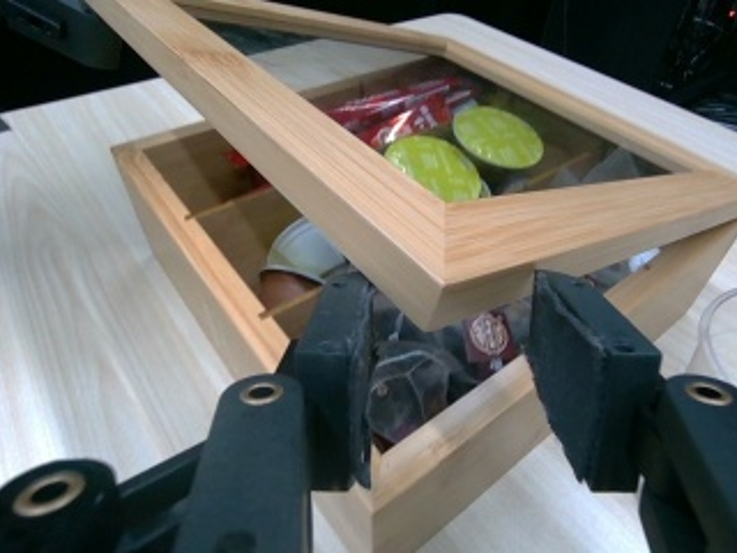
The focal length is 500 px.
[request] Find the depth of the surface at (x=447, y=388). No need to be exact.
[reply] 0.18 m
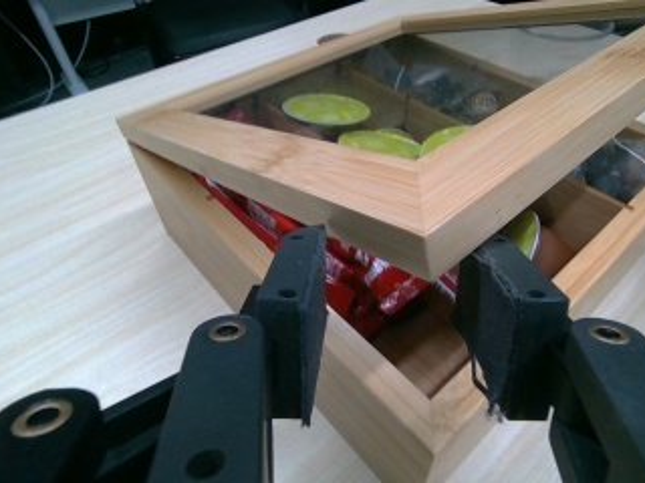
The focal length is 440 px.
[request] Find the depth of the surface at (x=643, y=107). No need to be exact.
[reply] 0.15 m
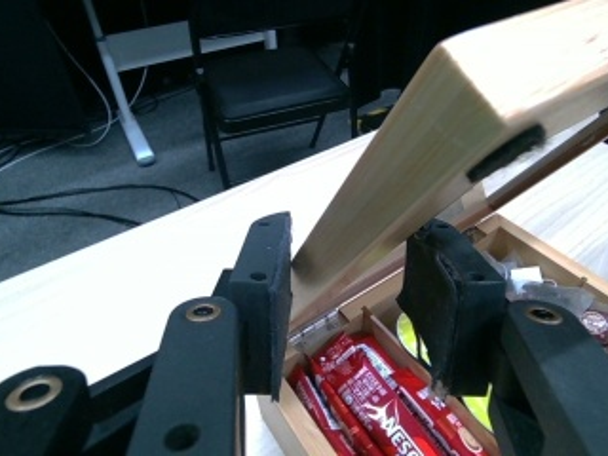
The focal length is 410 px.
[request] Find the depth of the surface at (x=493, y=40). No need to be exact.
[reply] 0.05 m
